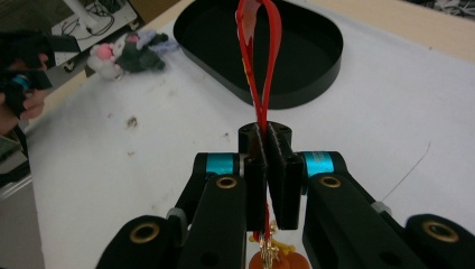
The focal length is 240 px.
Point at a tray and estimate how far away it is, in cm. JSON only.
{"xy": [205, 28], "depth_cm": 43.2}
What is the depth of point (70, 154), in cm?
36.5
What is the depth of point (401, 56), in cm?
28.7
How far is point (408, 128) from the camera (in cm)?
24.1
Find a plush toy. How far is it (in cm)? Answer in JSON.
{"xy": [131, 55], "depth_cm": 38.5}
